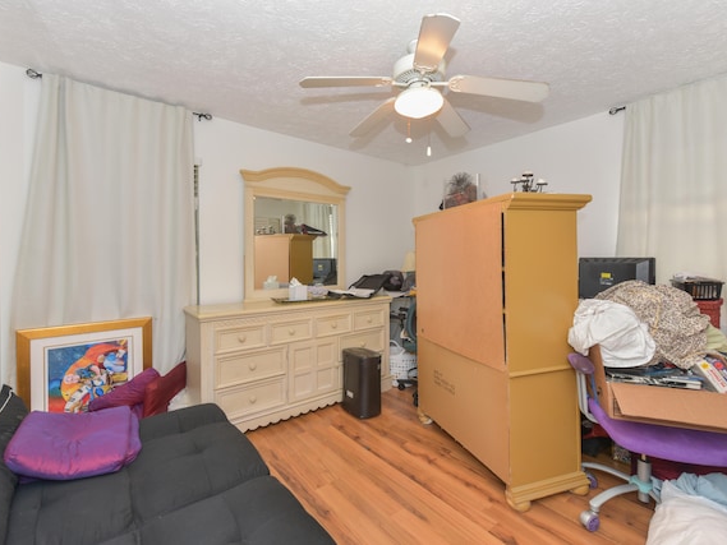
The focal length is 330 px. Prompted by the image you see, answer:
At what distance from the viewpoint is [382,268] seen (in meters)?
3.92

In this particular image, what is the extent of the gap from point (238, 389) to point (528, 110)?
10.1ft

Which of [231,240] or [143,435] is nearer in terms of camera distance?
[143,435]

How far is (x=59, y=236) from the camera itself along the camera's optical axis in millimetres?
1989

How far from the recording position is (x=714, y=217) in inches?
87.7

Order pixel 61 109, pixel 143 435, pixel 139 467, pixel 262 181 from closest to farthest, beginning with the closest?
1. pixel 139 467
2. pixel 143 435
3. pixel 61 109
4. pixel 262 181

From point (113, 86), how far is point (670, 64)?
3486 mm

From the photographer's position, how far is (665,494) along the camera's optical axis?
1.65 meters

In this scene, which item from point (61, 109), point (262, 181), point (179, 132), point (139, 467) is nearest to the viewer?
point (139, 467)

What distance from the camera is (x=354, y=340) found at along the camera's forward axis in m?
2.97

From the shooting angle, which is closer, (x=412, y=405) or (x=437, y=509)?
(x=437, y=509)

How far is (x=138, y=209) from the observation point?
7.37 ft

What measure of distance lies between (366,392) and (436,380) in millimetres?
573

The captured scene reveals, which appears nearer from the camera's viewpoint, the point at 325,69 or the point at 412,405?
the point at 325,69

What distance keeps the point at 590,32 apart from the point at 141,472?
2912 millimetres

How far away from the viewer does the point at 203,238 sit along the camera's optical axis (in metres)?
2.62

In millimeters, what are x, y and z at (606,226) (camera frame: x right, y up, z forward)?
(1955, 370, 2764)

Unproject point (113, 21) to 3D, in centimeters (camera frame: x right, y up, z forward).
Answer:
(-120, 121, 153)

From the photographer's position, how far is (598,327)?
1.66m

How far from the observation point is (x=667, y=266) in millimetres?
2404

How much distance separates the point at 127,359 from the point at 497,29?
3.01 metres

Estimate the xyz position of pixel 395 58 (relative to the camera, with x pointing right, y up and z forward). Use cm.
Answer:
(18, 122, 189)

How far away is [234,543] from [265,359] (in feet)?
4.98
